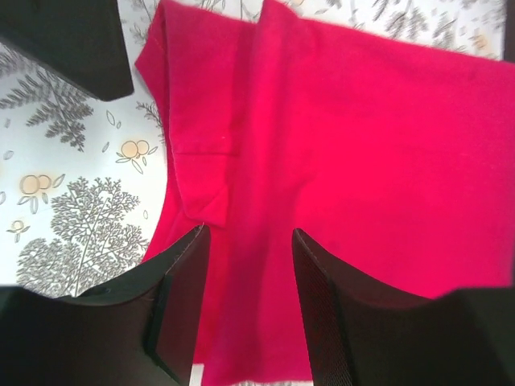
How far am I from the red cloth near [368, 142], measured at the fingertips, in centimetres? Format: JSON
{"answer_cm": 10.5}
